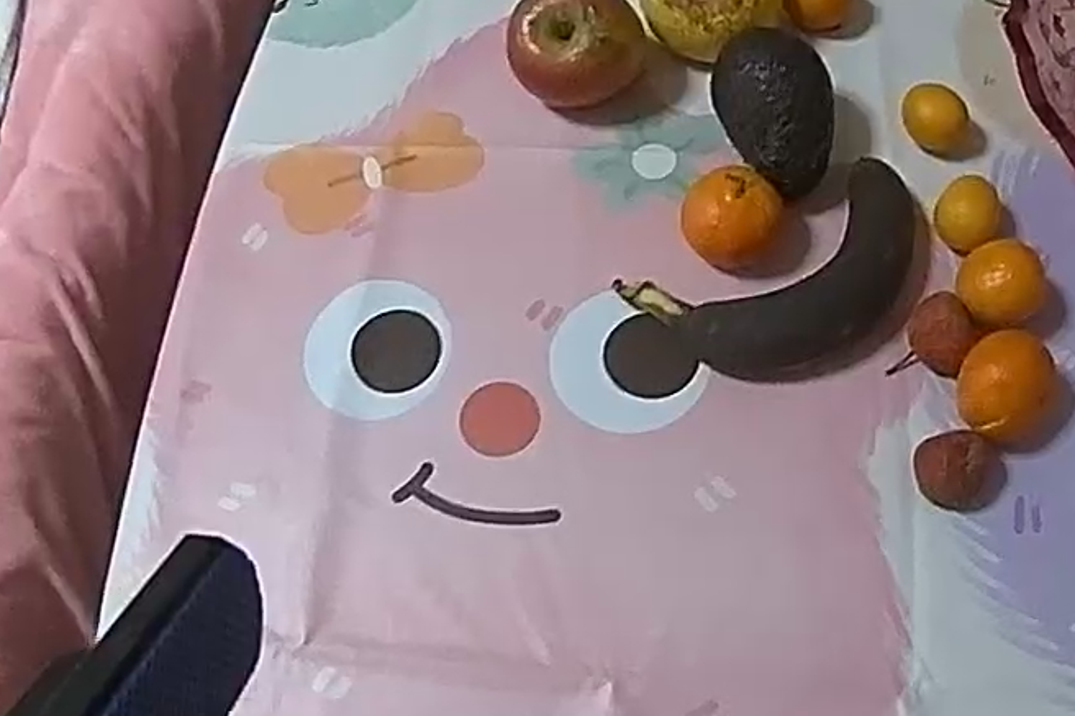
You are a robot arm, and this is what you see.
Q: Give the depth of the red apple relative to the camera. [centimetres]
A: 46.8 cm, roughly.
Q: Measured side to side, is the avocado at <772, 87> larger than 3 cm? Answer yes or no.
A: Yes
